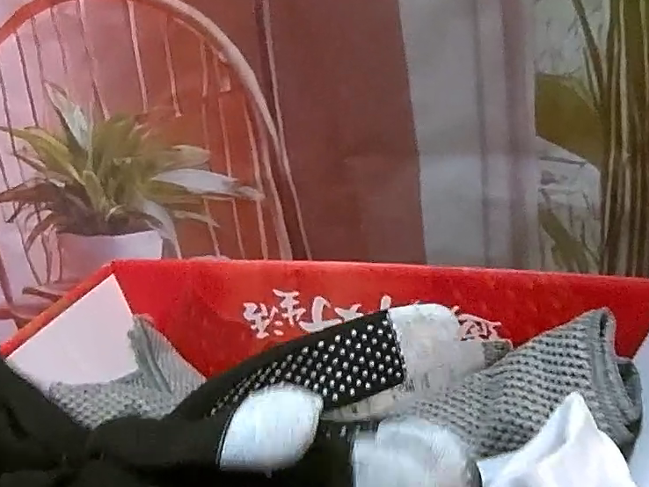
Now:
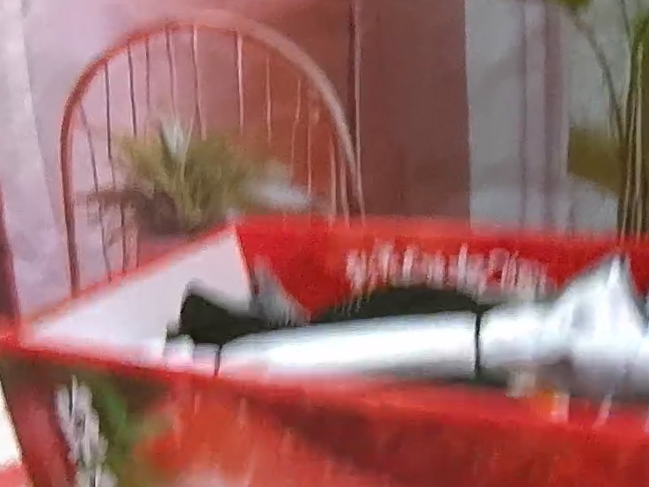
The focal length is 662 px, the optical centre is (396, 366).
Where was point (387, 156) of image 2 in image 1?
[314, 126]
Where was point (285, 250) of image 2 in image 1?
[172, 295]
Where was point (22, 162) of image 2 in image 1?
out of view
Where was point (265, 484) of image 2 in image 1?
out of view
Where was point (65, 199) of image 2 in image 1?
out of view
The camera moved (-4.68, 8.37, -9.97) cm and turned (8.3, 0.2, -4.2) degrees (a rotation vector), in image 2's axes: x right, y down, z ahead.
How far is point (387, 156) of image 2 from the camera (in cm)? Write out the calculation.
In image 1: (314, 126)
Lens distortion: too large to triangulate
Depth ≈ 62.5 cm
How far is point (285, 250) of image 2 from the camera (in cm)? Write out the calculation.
In image 1: (172, 295)
Lens distortion: too large to triangulate
Depth ≈ 45.4 cm
